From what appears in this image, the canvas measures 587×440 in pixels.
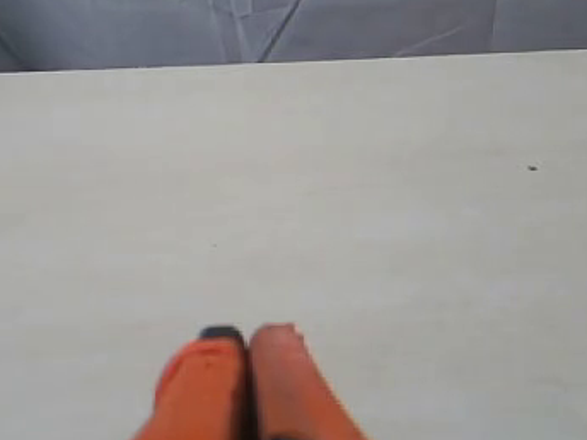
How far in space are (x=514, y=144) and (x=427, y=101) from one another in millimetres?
82

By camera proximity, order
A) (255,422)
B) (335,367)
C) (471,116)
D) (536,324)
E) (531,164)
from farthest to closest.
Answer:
(471,116) → (531,164) → (536,324) → (335,367) → (255,422)

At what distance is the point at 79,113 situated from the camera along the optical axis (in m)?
0.601

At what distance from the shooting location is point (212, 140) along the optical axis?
1.881ft

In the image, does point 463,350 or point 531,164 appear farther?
point 531,164

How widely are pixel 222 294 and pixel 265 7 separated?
0.449 metres

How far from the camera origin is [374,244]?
0.478m

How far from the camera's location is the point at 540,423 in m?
0.371

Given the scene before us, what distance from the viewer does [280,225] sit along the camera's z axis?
0.488 m

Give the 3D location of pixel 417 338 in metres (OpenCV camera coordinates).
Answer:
(0.059, 0.056, 0.412)

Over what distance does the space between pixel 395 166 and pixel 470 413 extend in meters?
0.215

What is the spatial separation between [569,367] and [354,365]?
0.098m

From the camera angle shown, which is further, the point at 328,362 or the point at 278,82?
the point at 278,82

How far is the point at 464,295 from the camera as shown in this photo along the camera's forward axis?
0.441 m

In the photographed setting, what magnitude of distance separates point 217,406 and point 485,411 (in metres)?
0.302

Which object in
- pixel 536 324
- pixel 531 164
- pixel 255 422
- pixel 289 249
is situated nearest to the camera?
pixel 255 422

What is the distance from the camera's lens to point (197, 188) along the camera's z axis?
0.521m

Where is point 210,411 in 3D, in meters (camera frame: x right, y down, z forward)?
(-0.009, 0.021, 0.092)

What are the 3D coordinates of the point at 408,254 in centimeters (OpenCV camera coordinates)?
(6.3, 1.9, 46.9)

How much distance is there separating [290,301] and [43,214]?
16.3cm

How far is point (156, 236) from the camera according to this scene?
47.5 centimetres

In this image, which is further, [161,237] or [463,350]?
[161,237]

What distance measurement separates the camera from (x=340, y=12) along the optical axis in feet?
2.698
